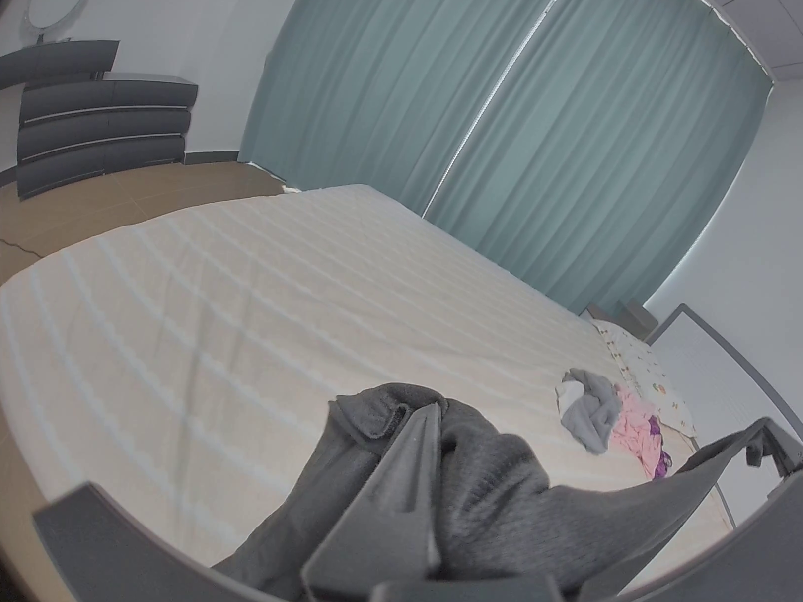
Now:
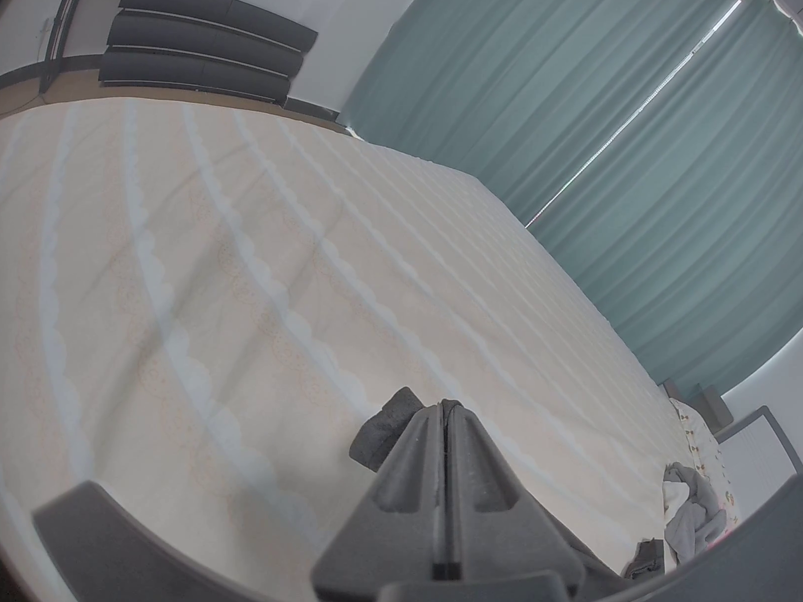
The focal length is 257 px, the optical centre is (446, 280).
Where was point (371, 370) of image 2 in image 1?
[291, 345]
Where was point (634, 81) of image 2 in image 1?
[490, 60]
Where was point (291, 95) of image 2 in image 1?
[188, 150]
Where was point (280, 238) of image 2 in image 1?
[230, 297]
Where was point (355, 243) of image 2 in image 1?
[270, 285]
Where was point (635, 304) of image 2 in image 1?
[537, 251]
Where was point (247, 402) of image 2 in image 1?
[241, 369]
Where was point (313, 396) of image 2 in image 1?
[267, 361]
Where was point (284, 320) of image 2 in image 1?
[246, 334]
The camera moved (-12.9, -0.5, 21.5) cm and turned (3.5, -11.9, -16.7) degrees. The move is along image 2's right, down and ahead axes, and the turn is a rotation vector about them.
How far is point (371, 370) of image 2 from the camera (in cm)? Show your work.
Match in image 1: (291, 345)
Lens distortion: too large to triangulate
Depth by eye ≈ 17.8 cm
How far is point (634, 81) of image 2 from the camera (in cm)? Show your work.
Match in image 1: (490, 60)
Lens distortion: too large to triangulate
Depth by eye ≈ 91.2 cm
